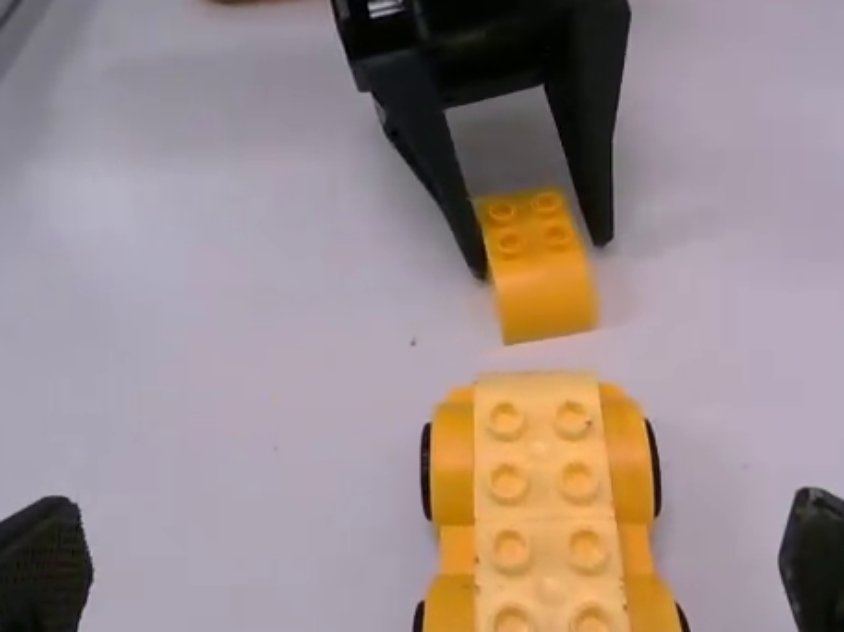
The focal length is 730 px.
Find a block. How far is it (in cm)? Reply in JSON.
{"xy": [545, 296], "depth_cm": 23.5}
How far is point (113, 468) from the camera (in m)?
0.23
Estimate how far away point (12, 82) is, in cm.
39.1
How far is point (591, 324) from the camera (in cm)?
23.9
